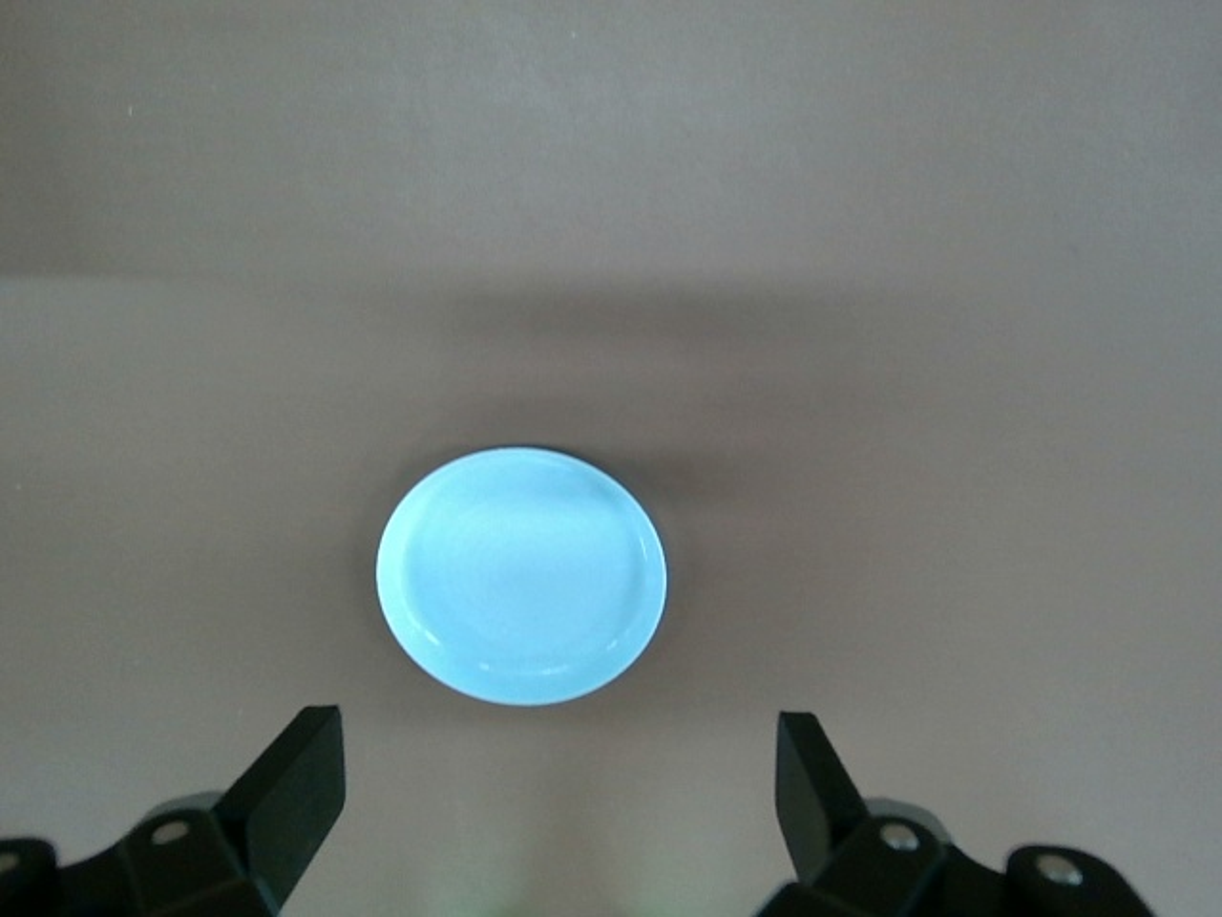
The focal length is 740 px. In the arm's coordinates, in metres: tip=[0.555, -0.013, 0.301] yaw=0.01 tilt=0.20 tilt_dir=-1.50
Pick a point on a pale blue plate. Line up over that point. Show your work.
Pale blue plate: pixel (520, 562)
Spot straight below the gripper: (586, 402)
Offset right in the image ≈ -0.046 m
Offset up in the image ≈ -0.108 m
Image right, in the arm's axes = (cos(yaw), sin(yaw)) = (cos(0.01), sin(0.01)) = (1.000, 0.010)
Image up, in the arm's axes = (-sin(yaw), cos(yaw)) = (-0.010, 1.000)
Move = offset right × image right + offset up × image up = -0.046 × (1.000, 0.010) + (-0.108) × (-0.010, 1.000) = (-0.045, -0.108) m
New position = tip + move = (0.555, -0.013) + (-0.045, -0.108) = (0.510, -0.121) m
Length of the move = √((-0.045)² + (-0.108)²) = 0.117 m
Lined up before moving (within 0.02 m)? 0.117 ≥ 0.02, so no
